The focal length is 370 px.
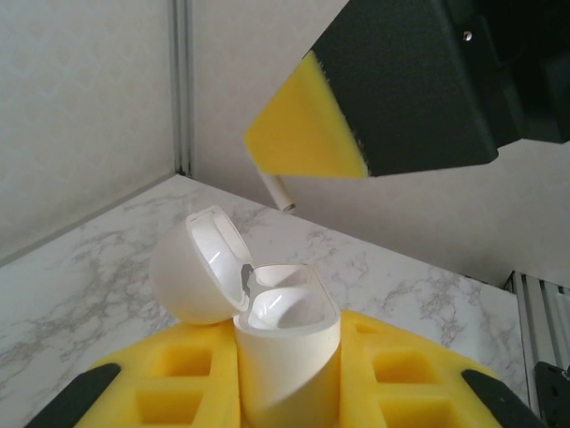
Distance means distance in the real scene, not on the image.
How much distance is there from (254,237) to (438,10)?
0.59 m

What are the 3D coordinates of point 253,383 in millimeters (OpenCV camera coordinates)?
(-6, 31, 66)

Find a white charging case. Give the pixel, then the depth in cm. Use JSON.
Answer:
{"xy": [287, 357], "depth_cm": 6.3}

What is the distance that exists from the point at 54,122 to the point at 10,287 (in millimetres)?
253

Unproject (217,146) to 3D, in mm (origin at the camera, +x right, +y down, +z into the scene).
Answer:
(-153, -153, 829)

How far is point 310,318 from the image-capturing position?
0.255 ft

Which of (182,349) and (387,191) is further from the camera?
(387,191)

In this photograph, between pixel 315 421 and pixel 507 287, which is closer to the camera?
pixel 315 421

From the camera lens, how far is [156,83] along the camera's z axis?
73.0cm

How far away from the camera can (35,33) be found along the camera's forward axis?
49.5cm

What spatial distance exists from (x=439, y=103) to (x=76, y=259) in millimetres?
592

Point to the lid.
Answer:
(210, 263)

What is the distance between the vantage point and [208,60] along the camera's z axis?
746mm

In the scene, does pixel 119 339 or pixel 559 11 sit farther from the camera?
pixel 119 339

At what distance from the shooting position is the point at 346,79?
0.09 m

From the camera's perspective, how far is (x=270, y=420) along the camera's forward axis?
0.216 feet

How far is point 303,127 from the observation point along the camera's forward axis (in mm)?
96

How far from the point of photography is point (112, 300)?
1.621ft

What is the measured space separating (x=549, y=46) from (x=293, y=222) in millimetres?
629
